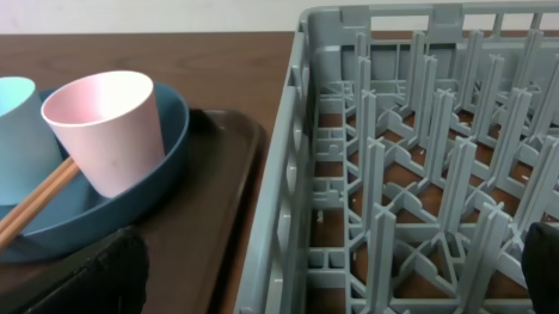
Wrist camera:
Q1. Please report the left/right offset of the blue cup at pixel 4,155 from the gripper. Answer in mm.
A1. 234 mm left

Q2. With 100 mm more along my pointing direction, would I still be short of the blue cup at pixel 4,155? Write 1 for yes and 0 for no.
A2. 1

